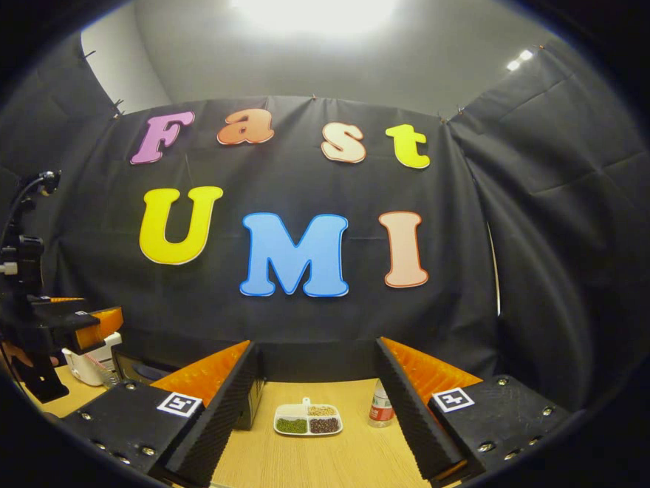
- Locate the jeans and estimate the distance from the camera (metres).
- not visible
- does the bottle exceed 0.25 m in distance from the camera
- yes
